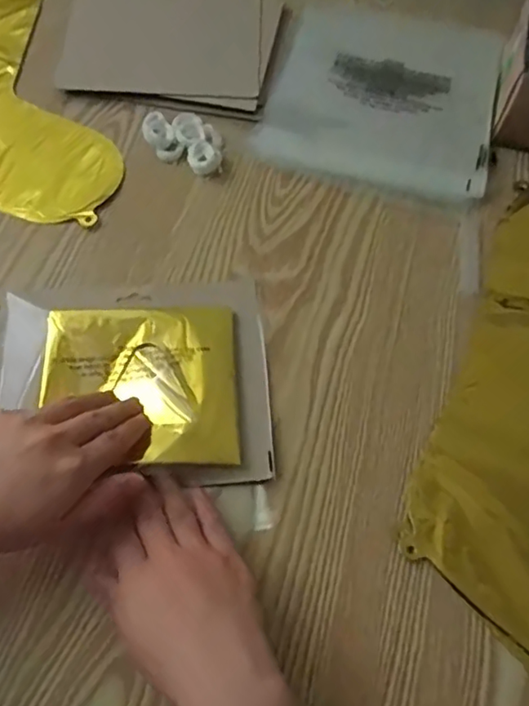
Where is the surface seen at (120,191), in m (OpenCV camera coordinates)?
(-0.127, -0.142, 0.512)

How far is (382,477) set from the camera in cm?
40.2

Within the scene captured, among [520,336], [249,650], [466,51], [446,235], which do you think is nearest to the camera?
[249,650]

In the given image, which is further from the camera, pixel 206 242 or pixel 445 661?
pixel 206 242

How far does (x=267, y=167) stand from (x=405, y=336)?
0.669ft

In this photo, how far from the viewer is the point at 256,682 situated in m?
0.280

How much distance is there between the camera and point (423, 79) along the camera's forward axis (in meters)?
0.587

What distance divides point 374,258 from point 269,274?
0.297ft

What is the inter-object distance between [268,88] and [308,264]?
207 mm

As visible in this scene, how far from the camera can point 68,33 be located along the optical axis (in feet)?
1.935

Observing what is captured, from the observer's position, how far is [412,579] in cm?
37.1

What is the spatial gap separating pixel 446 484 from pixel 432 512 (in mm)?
25

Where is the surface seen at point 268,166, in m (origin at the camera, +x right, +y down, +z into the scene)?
(0.003, -0.170, 0.531)

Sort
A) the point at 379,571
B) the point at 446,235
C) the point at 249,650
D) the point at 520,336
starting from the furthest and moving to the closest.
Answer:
the point at 446,235 → the point at 520,336 → the point at 379,571 → the point at 249,650

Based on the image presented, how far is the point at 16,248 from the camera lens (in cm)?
47.9

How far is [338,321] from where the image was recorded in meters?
0.460

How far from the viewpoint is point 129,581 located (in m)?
0.326

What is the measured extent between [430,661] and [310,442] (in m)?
0.154

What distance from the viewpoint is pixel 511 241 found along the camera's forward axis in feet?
1.653

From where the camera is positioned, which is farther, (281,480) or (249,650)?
(281,480)

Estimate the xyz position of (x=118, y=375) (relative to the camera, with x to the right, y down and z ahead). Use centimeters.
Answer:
(-10.7, 1.6, 42.1)

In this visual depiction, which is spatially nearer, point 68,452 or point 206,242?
point 68,452

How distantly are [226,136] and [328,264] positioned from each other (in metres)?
0.166
